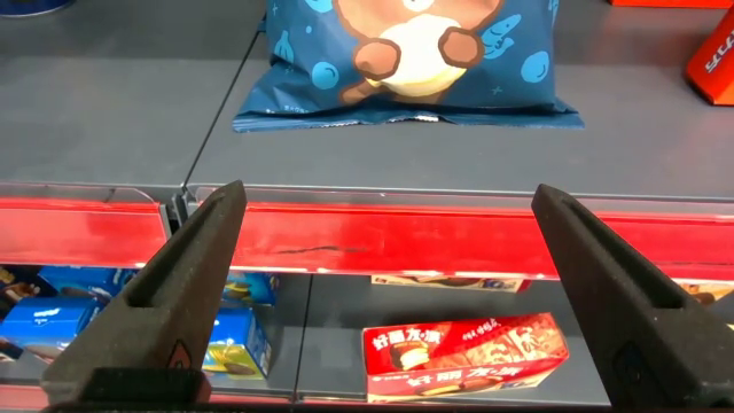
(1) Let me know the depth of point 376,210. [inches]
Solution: 7.6in.
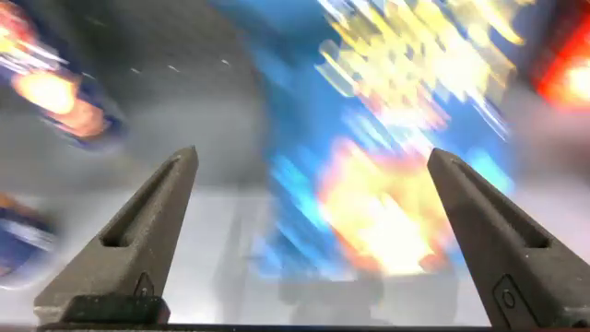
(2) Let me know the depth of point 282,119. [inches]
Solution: 8.6in.
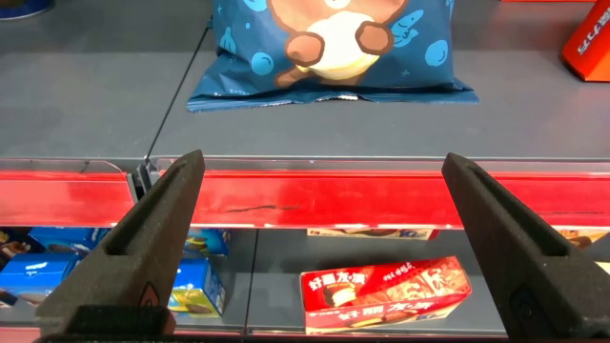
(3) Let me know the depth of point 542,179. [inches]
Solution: 7.3in.
